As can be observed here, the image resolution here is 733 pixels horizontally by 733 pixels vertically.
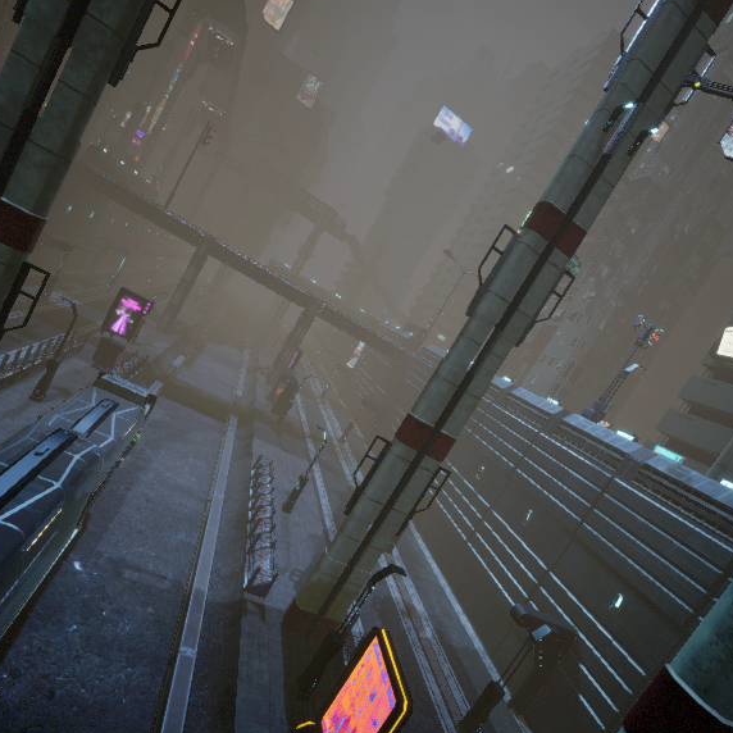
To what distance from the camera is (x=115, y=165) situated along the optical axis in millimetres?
46615

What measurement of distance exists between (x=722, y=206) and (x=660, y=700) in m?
60.3

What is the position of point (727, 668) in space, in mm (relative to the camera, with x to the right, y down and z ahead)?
(4699, 3946, 5537)

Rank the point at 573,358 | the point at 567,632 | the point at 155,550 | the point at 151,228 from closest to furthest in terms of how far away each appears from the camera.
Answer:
the point at 155,550 → the point at 567,632 → the point at 573,358 → the point at 151,228

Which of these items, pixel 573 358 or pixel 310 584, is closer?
pixel 310 584

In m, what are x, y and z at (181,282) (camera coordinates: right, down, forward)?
(-20.33, -9.16, 44.10)

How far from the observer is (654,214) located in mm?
47631

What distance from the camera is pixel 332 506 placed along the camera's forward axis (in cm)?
2894

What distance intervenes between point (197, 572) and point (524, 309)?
56.0 feet

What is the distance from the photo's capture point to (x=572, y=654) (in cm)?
1931

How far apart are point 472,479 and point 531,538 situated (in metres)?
7.03

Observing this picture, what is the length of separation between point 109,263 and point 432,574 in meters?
60.2

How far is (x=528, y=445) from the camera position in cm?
2758

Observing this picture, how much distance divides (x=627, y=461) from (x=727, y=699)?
1867 cm

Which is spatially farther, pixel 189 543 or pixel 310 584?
pixel 189 543

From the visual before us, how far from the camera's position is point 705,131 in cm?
4708

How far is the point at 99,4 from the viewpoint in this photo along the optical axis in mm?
10436

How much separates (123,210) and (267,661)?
190 ft

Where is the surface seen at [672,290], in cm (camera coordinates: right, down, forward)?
(3555, -888, 4936)

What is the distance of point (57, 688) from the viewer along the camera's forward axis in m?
11.4

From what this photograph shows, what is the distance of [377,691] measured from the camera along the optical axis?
16296 millimetres

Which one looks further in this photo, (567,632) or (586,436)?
(586,436)

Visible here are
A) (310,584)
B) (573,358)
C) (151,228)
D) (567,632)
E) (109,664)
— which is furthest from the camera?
(151,228)
